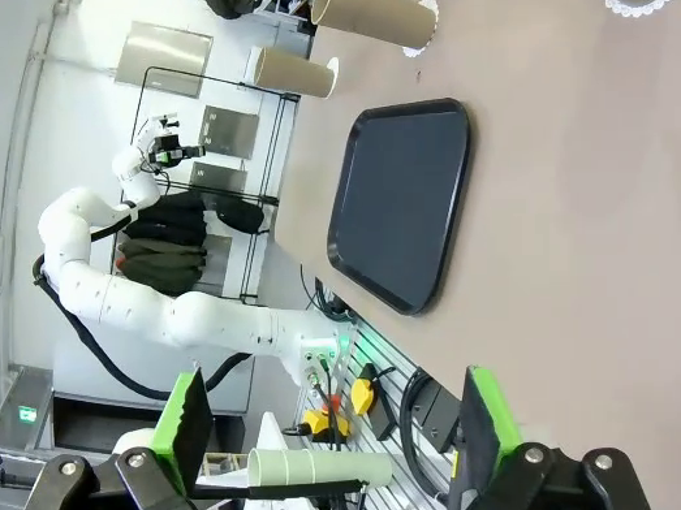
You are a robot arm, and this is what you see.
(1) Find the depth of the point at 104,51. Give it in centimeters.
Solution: 365.0 cm
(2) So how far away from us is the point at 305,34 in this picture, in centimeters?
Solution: 407.5 cm
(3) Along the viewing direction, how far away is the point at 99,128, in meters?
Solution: 3.800 m
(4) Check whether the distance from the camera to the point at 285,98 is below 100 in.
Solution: No
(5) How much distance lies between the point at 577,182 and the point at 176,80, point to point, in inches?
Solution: 167.6 in
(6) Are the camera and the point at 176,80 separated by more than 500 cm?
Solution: No
